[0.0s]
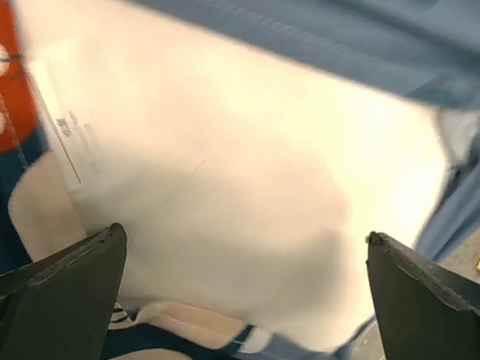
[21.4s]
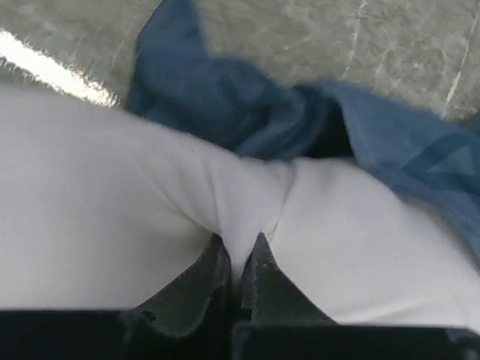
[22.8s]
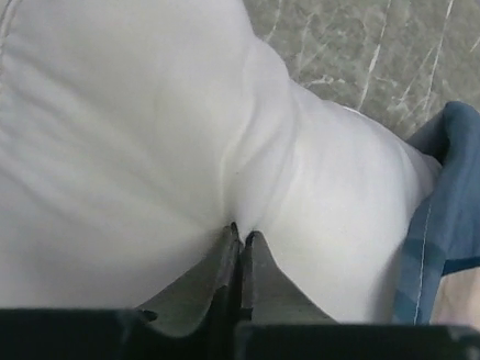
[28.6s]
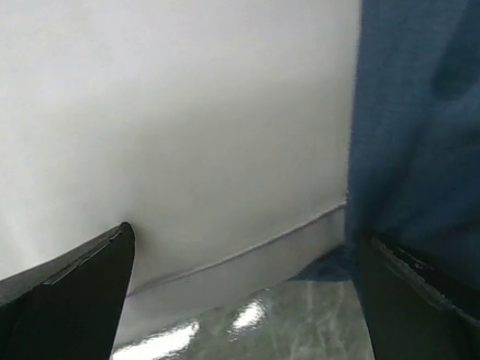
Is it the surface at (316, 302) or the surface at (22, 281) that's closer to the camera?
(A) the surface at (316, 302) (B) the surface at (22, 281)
B
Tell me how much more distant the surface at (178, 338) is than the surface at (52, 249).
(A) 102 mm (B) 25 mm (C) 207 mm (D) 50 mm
C
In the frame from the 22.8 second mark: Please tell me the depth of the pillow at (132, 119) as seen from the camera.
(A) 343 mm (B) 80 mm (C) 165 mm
C
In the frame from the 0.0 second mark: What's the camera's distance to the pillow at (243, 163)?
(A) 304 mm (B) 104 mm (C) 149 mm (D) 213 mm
C
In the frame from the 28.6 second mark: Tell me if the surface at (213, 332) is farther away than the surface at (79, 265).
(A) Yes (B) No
A
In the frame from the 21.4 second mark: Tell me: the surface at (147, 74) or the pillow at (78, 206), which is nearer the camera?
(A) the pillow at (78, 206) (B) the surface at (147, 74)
A
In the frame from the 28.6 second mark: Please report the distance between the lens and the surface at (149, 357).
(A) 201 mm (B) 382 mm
B
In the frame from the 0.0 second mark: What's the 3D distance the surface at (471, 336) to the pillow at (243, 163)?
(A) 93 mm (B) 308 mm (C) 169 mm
A
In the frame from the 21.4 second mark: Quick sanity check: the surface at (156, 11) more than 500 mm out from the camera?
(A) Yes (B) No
B
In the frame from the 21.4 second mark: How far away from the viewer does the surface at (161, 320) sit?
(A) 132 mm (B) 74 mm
B
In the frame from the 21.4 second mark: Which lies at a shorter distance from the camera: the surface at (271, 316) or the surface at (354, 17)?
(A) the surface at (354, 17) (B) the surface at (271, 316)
B
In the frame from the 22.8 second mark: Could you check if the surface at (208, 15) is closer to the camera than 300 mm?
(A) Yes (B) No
A
